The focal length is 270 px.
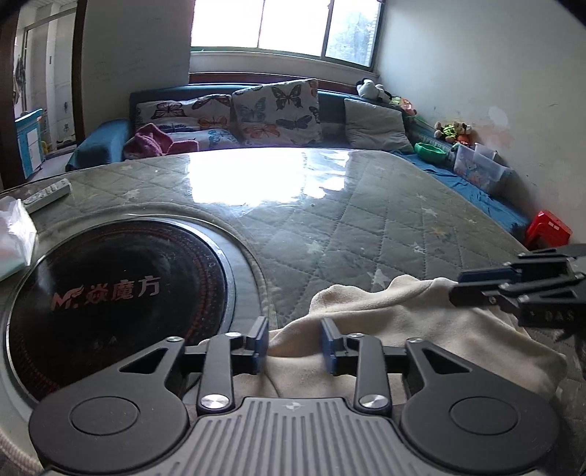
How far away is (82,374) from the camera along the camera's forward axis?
0.14m

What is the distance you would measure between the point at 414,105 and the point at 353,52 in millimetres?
972

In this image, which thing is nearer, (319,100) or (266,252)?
(266,252)

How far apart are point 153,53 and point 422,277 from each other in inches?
78.55

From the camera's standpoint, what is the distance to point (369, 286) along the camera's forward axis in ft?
0.79

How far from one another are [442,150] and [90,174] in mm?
2297

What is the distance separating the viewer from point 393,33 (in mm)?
2079

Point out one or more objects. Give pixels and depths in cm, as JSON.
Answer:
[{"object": "cream garment", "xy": [421, 322], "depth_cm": 17.8}, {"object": "quilted tabletop", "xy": [366, 205], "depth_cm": 37.3}]

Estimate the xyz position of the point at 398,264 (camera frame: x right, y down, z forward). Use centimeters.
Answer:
(11.1, 0.7, 27.4)

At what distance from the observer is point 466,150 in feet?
5.31

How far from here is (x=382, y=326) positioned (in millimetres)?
171

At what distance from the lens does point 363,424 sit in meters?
0.06

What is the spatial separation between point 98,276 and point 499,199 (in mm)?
2158

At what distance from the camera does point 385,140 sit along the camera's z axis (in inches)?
75.82

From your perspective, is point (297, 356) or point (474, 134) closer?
point (297, 356)

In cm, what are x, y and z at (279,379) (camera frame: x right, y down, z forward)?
(-0.7, 6.5, 13.4)

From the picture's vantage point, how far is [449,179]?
160.3cm

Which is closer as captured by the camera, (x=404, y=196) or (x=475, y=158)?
(x=404, y=196)
